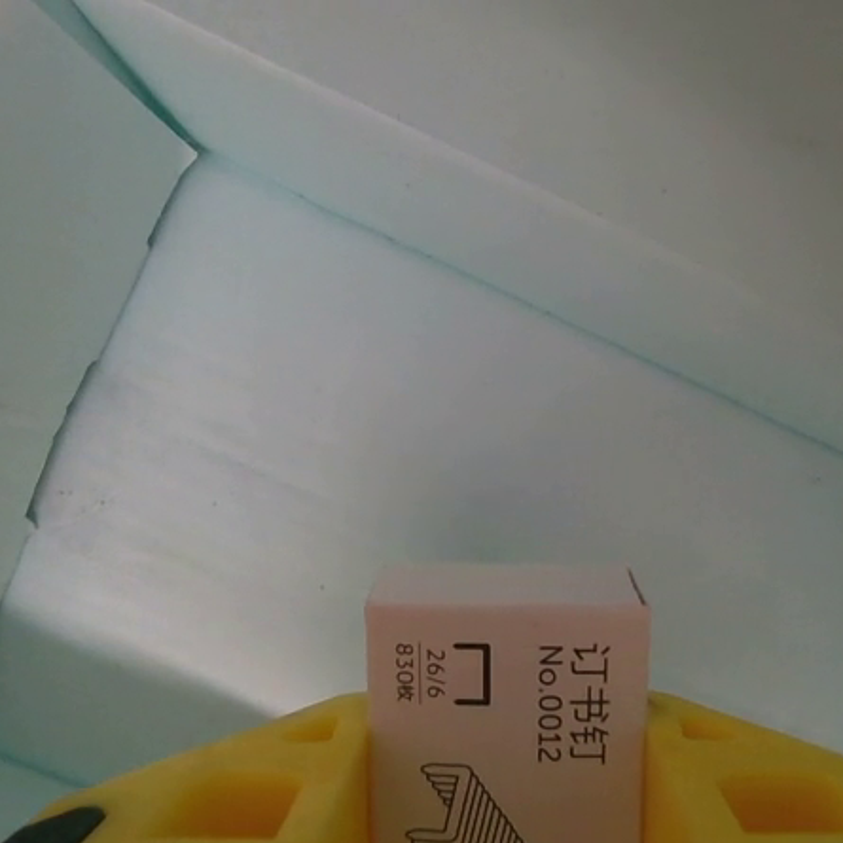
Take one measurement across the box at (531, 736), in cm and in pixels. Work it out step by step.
Physical span ≈ 2.9 cm
Edge pixels: (372, 736), (643, 736)
Span in the image = 643 − 372 = 271 px
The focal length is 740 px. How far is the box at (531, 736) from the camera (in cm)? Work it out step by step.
Distance from the camera = focal length × physical span / span in the image = 740 × 2.9 / 271 = 7.9 cm
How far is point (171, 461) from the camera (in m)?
0.12
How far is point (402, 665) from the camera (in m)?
0.08
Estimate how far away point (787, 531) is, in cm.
12.3
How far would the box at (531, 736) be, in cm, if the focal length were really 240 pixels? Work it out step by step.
Distance from the camera = focal length × physical span / span in the image = 240 × 2.9 / 271 = 2.6 cm
